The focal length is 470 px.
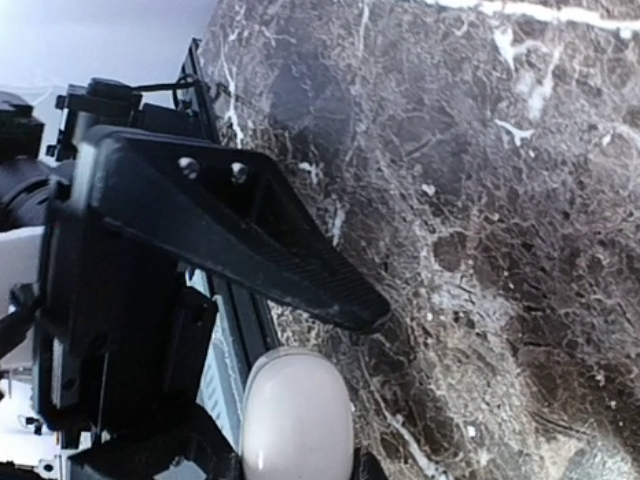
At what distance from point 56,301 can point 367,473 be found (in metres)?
0.100

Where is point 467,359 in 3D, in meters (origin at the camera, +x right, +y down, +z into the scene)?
(0.053, 0.043, 0.160)

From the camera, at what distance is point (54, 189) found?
0.121 metres

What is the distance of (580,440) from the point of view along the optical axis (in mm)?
117

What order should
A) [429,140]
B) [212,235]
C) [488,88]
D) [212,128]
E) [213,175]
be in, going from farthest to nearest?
1. [212,128]
2. [429,140]
3. [488,88]
4. [213,175]
5. [212,235]

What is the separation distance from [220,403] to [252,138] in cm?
20.5

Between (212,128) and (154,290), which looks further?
(212,128)

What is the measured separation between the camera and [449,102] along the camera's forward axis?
184 mm

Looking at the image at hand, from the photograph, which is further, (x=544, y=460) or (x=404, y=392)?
(x=404, y=392)

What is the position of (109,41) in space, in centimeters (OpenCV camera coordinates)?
(-28.5, -27.1, 55.9)

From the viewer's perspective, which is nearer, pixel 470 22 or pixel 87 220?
pixel 87 220

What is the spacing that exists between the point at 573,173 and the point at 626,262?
0.034 meters

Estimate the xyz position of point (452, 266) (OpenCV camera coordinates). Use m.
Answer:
(0.050, 0.010, 0.174)

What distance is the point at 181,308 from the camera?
0.163 m

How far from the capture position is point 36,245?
130 mm

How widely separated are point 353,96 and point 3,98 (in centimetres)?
19.6

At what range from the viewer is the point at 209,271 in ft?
0.356

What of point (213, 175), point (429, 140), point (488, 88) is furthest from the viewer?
point (429, 140)

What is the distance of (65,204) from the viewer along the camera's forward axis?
0.120 meters

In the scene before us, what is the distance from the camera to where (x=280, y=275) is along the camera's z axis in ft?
0.351

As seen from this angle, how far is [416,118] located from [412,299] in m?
0.078

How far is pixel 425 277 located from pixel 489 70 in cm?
8.5

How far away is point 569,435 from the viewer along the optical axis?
121 millimetres
